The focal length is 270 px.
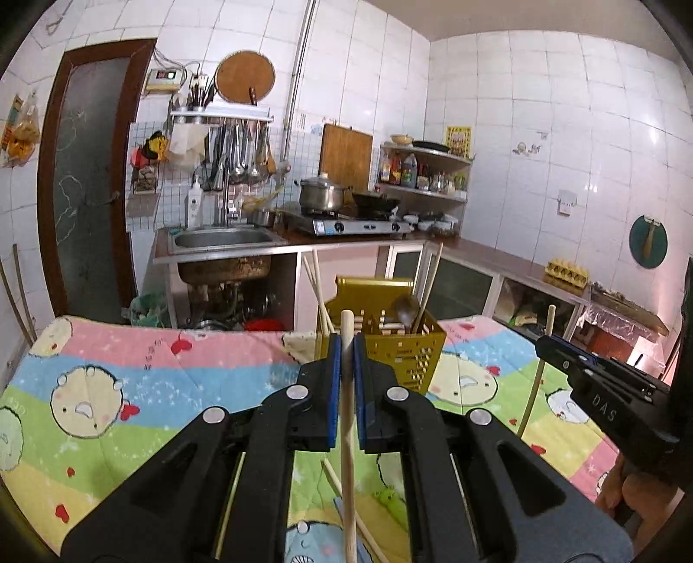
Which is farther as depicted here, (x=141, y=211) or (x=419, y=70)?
(x=419, y=70)

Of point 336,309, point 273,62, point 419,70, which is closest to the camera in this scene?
point 336,309

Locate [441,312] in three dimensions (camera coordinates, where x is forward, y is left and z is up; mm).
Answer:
(1671, -621, -242)

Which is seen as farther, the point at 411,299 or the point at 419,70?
the point at 419,70

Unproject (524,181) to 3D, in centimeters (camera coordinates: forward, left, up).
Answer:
(154.8, -129.9, 68.7)

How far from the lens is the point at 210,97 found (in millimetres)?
1073

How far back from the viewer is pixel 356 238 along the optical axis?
1.38m

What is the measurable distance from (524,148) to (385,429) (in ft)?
7.11

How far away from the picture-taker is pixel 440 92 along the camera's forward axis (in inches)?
75.73

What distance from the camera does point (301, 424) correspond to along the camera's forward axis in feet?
0.22

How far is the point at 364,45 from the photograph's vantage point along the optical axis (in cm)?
149.0

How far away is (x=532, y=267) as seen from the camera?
4.612 ft

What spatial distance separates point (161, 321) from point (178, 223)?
0.56 m

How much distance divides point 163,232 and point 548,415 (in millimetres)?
1554

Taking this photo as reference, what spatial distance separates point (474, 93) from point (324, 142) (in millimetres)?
1384

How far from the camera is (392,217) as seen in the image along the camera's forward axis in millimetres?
1733

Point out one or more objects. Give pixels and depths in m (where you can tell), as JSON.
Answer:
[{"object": "dark spoon bowl", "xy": [405, 305], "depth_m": 0.358}, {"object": "single long chopstick", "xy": [431, 277]}, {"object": "yellow utensil basket", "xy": [392, 342], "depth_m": 0.291}, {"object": "cartoon-print cloth", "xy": [130, 381], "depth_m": 0.272}, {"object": "wooden chopstick", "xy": [348, 416], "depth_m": 0.100}]

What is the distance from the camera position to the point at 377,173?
2.00m
